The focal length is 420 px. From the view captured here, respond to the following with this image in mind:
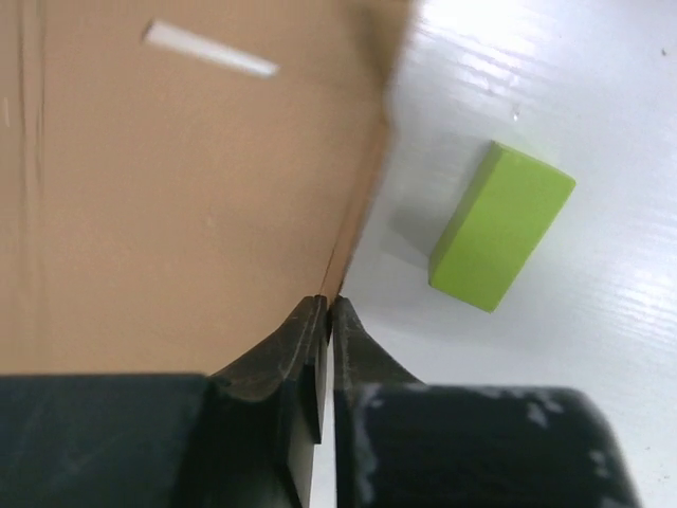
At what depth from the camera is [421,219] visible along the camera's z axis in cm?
16.0

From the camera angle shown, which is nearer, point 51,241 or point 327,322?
point 327,322

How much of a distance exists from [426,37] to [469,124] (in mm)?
32

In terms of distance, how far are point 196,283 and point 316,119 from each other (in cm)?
8.9

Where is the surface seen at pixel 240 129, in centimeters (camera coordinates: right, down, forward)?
(-3.8, -4.8, 15.4)

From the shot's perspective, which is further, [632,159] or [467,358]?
[467,358]

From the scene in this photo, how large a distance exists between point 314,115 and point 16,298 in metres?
0.18

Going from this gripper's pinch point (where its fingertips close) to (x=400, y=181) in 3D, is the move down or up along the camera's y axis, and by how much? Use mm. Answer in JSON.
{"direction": "up", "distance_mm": 45}

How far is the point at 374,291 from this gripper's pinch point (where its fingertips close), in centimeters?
3.1

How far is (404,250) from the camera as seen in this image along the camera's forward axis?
16.6 cm

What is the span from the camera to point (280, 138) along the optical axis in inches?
6.02

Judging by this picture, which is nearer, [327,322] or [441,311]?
[327,322]

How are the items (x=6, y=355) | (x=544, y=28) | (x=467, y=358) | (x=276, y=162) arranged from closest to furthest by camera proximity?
(x=544, y=28) → (x=276, y=162) → (x=467, y=358) → (x=6, y=355)

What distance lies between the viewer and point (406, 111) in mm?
146

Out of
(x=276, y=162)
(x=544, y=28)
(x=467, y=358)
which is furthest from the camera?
(x=467, y=358)

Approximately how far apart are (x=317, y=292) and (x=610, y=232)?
0.374 ft

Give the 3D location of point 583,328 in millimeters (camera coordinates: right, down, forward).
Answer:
(97, 28, 165)

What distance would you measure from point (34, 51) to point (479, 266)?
181mm

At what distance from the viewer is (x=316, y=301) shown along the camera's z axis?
0.14 meters

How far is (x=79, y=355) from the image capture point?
0.700ft

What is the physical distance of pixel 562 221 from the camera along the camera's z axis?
0.15 metres

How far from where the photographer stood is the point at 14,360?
22.4cm

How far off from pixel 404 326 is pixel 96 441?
0.16 meters

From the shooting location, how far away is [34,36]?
152 mm

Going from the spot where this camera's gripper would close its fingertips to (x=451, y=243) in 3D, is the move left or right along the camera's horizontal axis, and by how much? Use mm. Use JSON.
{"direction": "right", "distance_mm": 41}

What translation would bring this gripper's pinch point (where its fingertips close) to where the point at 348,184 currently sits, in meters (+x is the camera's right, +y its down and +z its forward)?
(0.007, -0.044, 0.007)

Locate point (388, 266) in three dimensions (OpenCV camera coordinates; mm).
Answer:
(19, 3, 170)
